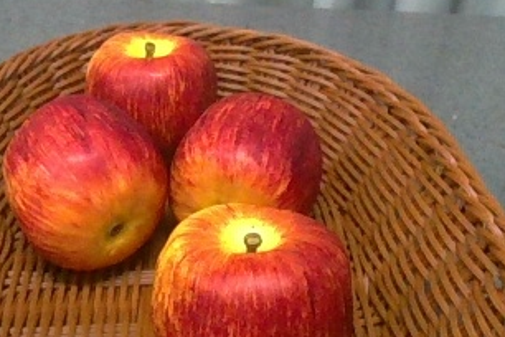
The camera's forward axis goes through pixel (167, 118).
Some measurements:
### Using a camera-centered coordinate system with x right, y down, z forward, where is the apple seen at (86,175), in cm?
(-3.2, 2.3, 26.2)

